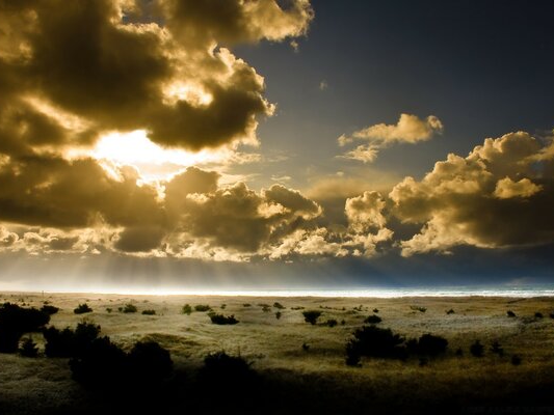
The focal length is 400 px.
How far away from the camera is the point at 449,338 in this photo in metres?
20.8

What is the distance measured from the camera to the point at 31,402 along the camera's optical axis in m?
12.5

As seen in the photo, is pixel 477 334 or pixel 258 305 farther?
pixel 258 305

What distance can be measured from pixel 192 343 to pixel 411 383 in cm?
1027

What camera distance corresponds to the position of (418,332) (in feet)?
76.1

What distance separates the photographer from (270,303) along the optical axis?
5533 centimetres

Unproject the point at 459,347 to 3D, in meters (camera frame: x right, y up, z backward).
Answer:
(8.59, -6.59, -19.17)

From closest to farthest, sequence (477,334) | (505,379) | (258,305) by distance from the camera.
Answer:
(505,379)
(477,334)
(258,305)

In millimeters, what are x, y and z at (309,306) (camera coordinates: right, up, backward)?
(3892, -12132, -49066)

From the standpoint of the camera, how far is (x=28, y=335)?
22.0 meters

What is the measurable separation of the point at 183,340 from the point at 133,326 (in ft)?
22.9

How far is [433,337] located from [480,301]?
161 feet

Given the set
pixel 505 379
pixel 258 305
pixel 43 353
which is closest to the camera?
pixel 505 379

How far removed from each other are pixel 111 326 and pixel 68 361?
31.2 ft

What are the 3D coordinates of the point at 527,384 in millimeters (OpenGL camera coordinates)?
(8172, -5802, -13381)

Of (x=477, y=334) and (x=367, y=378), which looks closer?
(x=367, y=378)

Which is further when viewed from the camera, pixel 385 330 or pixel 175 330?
pixel 175 330

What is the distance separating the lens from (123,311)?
34940mm

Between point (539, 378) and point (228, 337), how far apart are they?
1381cm

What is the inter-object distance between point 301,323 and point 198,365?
45.9ft

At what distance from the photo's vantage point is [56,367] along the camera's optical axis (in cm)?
1558

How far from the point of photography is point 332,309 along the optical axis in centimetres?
3955

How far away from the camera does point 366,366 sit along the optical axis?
52.1 ft
